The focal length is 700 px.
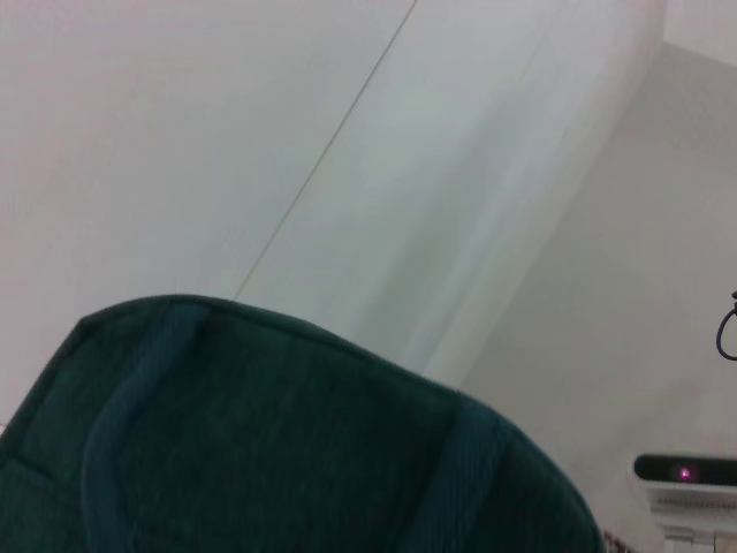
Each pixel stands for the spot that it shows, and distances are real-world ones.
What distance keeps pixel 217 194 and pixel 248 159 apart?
41mm

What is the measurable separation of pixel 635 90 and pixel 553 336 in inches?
22.02

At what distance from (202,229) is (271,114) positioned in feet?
0.380

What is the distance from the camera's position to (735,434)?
1.429 metres

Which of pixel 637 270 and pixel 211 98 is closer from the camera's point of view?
pixel 211 98

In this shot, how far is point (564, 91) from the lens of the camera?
45.30 inches

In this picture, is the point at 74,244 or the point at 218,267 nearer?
the point at 74,244

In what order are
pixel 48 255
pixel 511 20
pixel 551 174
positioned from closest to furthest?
pixel 48 255 → pixel 511 20 → pixel 551 174

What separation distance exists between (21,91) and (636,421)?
1.355m

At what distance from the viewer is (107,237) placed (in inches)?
20.82

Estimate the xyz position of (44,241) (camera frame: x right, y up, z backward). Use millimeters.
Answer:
(-217, 27, -485)

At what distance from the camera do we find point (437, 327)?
1.214 m

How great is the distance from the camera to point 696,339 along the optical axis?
57.98 inches

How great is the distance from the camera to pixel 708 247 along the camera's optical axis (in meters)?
1.501

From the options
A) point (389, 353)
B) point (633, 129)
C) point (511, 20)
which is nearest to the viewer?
point (511, 20)

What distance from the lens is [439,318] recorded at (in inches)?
47.08

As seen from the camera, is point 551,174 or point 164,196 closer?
point 164,196

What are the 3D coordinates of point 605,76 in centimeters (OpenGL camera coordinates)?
(44.1, 36.9, -128.2)

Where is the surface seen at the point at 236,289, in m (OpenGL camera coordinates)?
(-0.123, -0.009, -0.690)

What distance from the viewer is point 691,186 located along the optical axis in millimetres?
1530

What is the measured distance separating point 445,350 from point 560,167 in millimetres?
413

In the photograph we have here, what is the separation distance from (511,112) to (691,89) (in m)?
0.776

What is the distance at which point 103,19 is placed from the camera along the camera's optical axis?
438 millimetres
